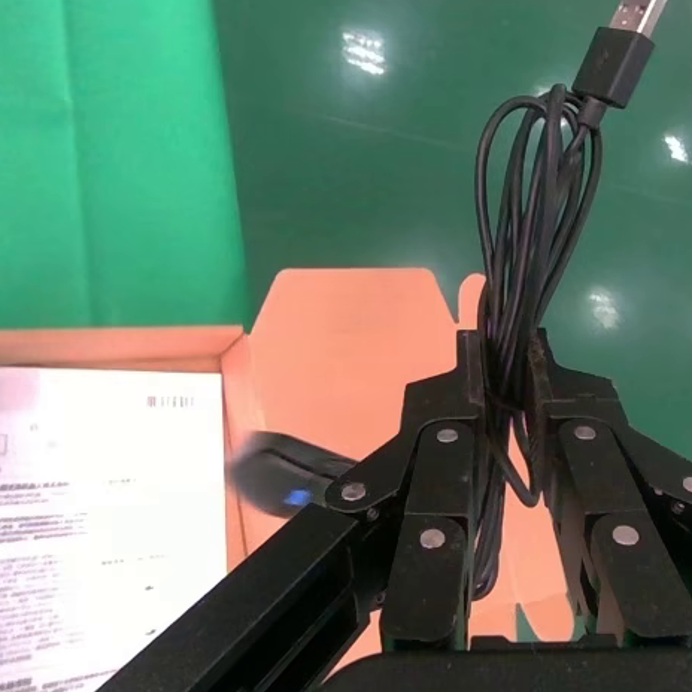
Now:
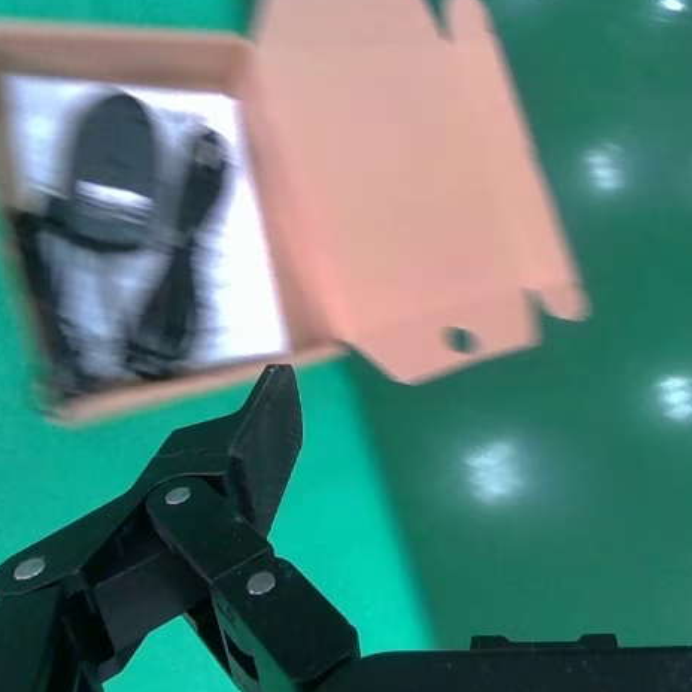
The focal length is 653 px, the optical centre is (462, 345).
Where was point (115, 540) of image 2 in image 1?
on the gripper
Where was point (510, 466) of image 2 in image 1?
out of view
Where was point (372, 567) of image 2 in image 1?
out of view
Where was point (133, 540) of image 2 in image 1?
on the gripper
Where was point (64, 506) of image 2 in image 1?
out of view
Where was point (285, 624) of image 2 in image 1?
on the gripper
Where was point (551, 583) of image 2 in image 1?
out of view
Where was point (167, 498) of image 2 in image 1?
on the gripper
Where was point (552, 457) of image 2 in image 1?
out of view
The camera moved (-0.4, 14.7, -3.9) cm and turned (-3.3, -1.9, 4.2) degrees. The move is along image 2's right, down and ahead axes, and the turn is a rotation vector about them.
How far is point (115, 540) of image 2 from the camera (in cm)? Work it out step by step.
In image 1: it moves with the camera, so can't triangulate
Depth: about 9.4 cm
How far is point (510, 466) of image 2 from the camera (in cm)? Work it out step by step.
In image 1: out of view, so can't triangulate
Depth: about 55.3 cm
